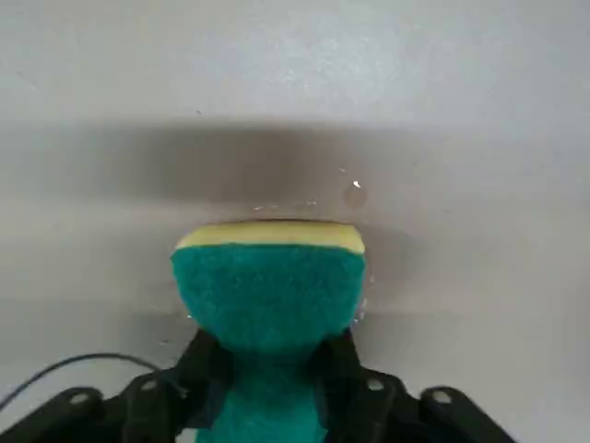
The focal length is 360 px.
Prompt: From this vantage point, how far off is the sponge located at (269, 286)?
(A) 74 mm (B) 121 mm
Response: B

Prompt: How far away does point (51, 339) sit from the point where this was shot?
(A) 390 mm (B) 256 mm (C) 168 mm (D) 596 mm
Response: C

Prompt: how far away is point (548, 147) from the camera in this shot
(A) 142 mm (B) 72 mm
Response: A

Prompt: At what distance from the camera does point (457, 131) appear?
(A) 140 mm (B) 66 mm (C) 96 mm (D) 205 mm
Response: A

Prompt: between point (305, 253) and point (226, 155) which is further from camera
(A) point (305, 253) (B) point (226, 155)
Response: B

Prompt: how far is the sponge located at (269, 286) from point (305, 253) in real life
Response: 17 mm.

